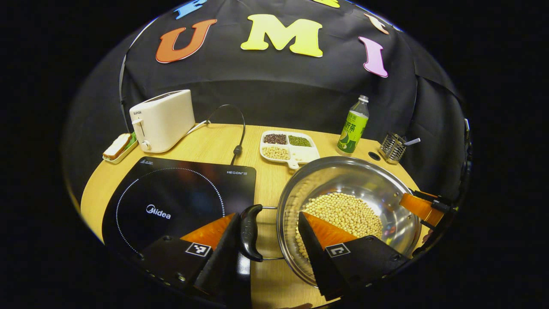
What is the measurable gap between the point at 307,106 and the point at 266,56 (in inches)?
11.75

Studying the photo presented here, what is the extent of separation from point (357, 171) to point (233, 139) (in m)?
0.327

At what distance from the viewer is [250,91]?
1.625ft

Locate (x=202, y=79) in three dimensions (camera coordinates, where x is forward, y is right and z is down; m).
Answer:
(0.439, -0.301, -0.371)

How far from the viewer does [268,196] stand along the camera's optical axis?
0.745 ft

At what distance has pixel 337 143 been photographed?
380 millimetres

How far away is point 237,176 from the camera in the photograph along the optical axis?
0.232 m

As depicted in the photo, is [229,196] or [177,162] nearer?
[229,196]

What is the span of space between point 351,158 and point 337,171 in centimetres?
3.9

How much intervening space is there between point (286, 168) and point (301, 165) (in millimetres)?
37

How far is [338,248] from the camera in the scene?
66 mm

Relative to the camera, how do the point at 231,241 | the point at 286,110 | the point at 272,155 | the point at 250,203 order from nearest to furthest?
1. the point at 231,241
2. the point at 250,203
3. the point at 272,155
4. the point at 286,110

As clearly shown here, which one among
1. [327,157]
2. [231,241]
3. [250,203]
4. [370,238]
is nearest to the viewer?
[370,238]

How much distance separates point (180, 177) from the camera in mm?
205

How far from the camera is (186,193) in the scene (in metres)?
0.179

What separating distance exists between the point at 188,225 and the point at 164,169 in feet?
0.508

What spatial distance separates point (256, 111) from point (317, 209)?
0.486 metres

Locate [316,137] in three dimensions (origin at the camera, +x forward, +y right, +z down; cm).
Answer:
(43.4, 14.2, -6.9)

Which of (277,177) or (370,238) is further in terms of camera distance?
(277,177)

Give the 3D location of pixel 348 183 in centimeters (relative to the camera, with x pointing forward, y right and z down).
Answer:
(22.9, 14.2, 5.8)

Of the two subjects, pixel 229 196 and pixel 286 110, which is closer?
pixel 229 196

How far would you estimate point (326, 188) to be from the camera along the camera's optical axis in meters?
0.223

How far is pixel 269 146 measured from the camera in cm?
34.1
